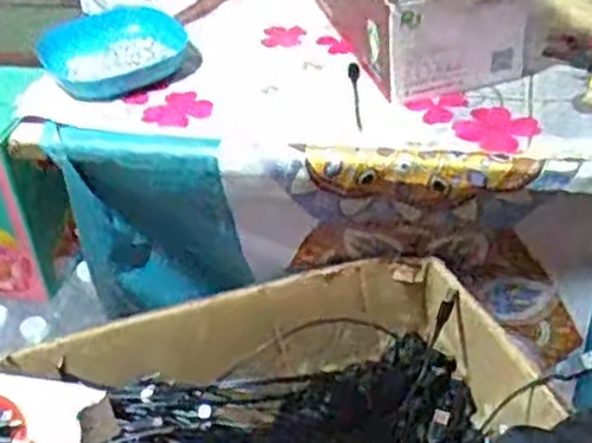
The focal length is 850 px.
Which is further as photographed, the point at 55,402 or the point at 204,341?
the point at 204,341

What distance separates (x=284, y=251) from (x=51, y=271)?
0.336m

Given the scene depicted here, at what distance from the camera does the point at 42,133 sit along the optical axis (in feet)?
2.442

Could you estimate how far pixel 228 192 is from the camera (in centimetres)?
74.8

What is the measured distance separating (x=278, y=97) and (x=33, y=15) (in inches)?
14.89

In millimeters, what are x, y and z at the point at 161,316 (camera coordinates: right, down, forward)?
(-127, 90, 799)

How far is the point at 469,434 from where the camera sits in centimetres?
75.0

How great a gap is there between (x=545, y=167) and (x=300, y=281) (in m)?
0.244

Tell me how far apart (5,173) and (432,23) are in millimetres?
480

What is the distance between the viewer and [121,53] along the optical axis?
2.799 ft

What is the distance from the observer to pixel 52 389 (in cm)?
56.0

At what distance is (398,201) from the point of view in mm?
721

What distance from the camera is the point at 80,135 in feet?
2.393

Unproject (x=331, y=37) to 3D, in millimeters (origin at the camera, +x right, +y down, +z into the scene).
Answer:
(34, -181, 844)

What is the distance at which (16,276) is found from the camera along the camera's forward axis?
1.008m

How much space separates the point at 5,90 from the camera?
3.141ft

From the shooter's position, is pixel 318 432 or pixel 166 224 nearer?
pixel 318 432

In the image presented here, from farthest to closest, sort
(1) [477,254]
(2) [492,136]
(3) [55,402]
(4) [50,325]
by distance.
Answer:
1. (4) [50,325]
2. (1) [477,254]
3. (2) [492,136]
4. (3) [55,402]

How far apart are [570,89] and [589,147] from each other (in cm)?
8.3

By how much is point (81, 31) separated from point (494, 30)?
1.296 feet

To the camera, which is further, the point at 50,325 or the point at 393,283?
the point at 50,325

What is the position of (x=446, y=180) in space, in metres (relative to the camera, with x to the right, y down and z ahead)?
(0.120, -0.033, 0.692)

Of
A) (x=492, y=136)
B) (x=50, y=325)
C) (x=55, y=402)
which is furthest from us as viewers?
(x=50, y=325)
